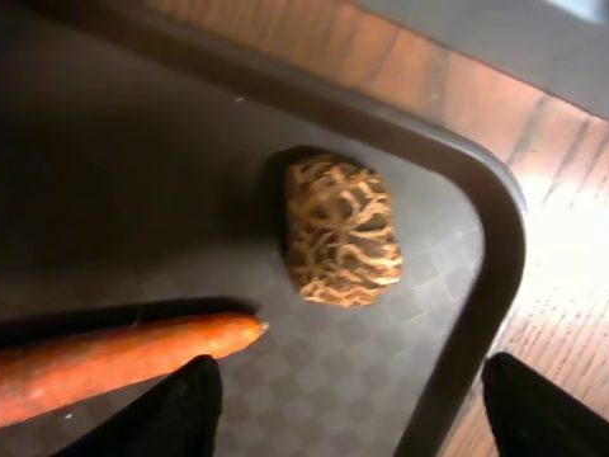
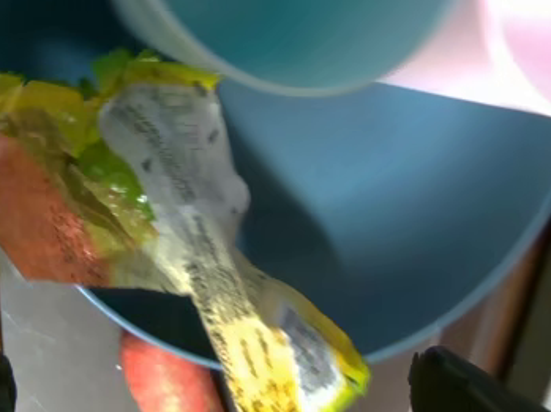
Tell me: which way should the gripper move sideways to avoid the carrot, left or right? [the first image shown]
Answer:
right
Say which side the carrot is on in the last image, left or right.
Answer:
left
